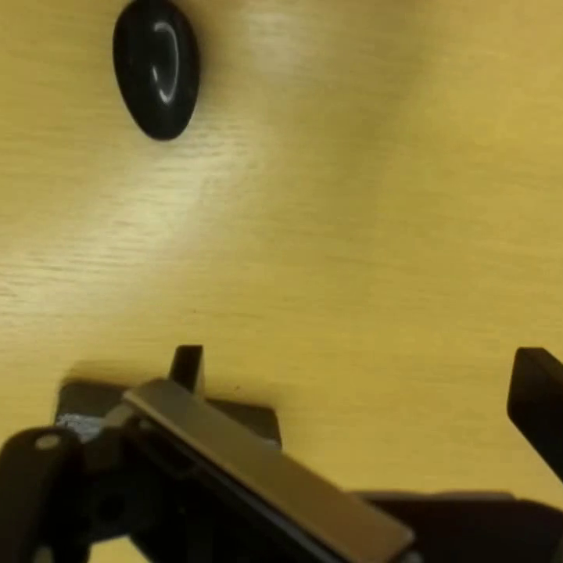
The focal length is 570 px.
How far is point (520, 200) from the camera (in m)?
0.301
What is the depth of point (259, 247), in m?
0.297
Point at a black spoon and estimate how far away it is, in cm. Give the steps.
Position in the image: (157, 61)
Edges: (115, 70), (199, 70)
Span in the image = 199 - 115 = 84 px
Real span: about 3.4 cm
Distance = focal length * real span / span in the image = 570 * 3.4 / 84 = 23.1 cm
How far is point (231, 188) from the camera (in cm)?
28.0
